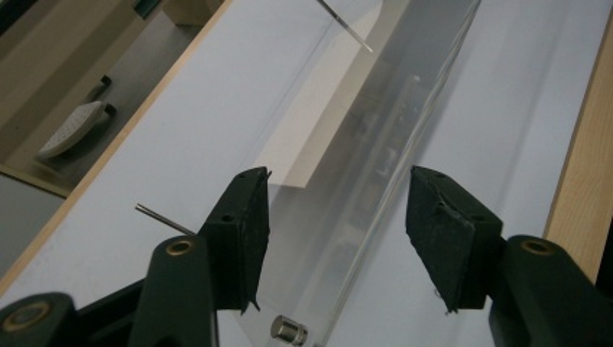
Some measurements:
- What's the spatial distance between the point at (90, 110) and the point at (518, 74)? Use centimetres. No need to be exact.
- 192 cm
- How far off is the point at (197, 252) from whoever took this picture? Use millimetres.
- 66 mm
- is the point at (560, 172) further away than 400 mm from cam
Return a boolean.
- false
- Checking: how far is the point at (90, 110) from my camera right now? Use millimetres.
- 1639 mm
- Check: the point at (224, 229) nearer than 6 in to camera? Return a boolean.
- true
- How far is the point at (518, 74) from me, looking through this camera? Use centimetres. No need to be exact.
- 27 cm
